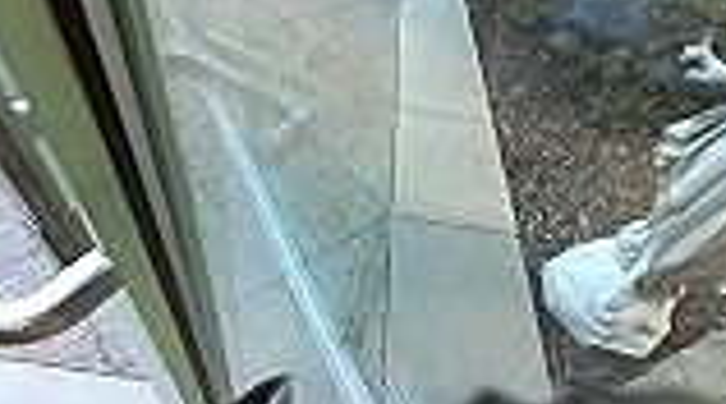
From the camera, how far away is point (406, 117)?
5.713ft

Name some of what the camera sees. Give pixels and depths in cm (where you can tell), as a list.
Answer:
- handle [48, 300]
- white statue [613, 291]: 117.8 cm

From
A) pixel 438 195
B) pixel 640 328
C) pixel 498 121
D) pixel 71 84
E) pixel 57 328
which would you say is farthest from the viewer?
pixel 498 121

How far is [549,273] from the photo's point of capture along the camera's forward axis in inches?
52.29

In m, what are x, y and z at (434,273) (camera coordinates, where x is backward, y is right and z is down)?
(-1.306, 0.224, 0.225)

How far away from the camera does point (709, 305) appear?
1436 mm

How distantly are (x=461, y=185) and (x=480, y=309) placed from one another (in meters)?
0.492

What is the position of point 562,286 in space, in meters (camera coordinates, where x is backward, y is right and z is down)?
(-1.279, 0.620, 0.265)

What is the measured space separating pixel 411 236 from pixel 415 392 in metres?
0.481

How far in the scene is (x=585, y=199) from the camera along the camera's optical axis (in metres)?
1.696

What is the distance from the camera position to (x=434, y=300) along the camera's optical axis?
1244mm

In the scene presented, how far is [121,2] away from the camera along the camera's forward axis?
0.213 metres

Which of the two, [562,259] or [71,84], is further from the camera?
[562,259]

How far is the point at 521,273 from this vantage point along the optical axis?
1.366 metres

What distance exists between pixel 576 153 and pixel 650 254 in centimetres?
92.8

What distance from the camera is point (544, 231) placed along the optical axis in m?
1.553

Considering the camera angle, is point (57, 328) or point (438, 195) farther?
point (438, 195)

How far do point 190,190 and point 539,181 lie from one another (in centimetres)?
159.8
